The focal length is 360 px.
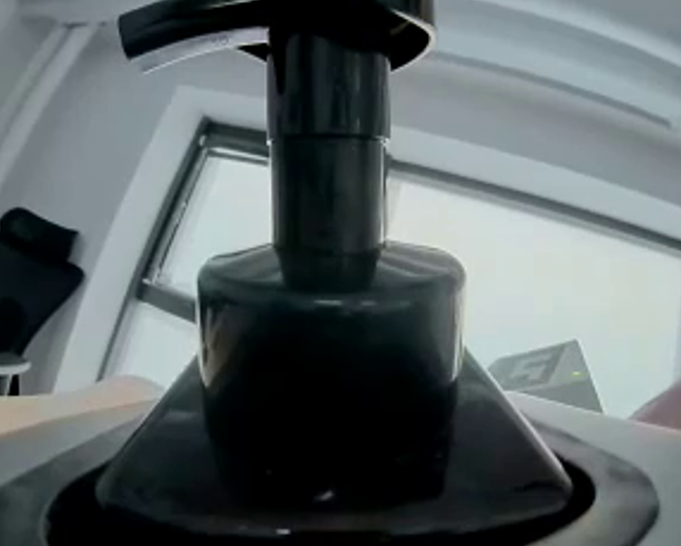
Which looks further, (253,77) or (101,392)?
(253,77)

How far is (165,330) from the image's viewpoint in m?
1.492

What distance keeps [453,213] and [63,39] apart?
203.9 cm

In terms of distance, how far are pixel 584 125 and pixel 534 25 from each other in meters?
0.496

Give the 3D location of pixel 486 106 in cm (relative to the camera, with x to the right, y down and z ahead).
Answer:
(56.5, -61.7, 122.6)

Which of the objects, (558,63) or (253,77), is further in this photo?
(253,77)

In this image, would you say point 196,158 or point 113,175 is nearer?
point 113,175

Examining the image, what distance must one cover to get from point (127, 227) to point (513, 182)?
1620mm

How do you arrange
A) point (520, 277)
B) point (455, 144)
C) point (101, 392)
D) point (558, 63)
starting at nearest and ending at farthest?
point (101, 392)
point (558, 63)
point (455, 144)
point (520, 277)

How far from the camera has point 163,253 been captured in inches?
59.94

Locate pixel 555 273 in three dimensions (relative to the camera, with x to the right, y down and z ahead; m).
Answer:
(0.924, 0.019, 1.443)

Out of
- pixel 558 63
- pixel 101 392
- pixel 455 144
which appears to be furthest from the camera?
pixel 455 144

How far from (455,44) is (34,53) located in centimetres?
195.8

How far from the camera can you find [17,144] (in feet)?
3.882

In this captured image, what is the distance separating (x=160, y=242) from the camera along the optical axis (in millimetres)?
1515

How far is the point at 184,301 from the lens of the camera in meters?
1.480

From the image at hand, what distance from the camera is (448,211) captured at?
59.63 inches

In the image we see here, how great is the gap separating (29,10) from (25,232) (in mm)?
1222

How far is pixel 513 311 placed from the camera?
4.726ft

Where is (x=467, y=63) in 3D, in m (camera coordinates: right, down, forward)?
(0.469, -0.738, 1.124)

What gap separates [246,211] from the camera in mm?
1568

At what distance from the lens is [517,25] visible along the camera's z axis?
903mm

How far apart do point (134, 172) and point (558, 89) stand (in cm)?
165.6
